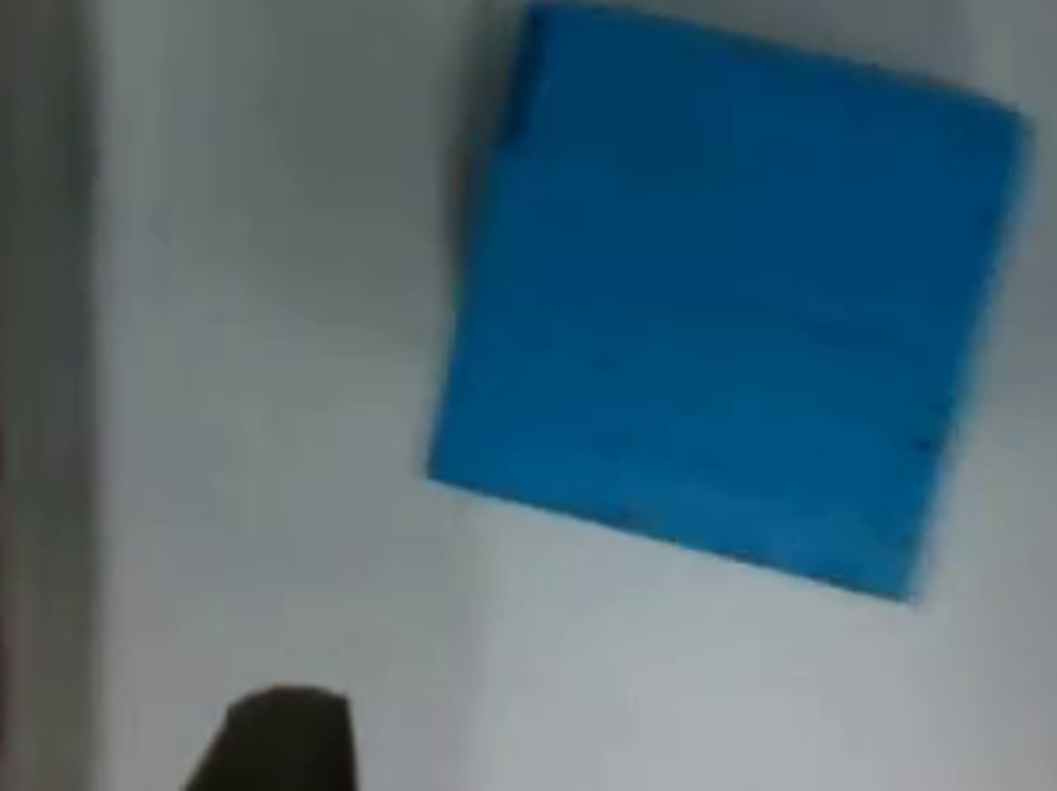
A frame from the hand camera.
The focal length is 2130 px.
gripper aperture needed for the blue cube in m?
0.051

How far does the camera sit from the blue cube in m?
0.208

